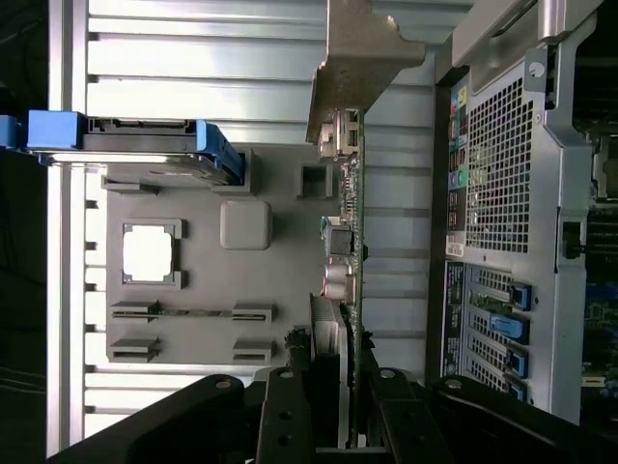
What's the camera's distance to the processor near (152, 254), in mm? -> 344 mm
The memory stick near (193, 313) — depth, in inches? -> 13.7 in
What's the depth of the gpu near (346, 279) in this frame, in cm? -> 14.2 cm
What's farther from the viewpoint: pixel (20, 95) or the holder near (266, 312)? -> pixel (20, 95)
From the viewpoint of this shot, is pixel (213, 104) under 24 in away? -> yep
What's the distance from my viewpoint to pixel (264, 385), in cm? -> 11.0 cm
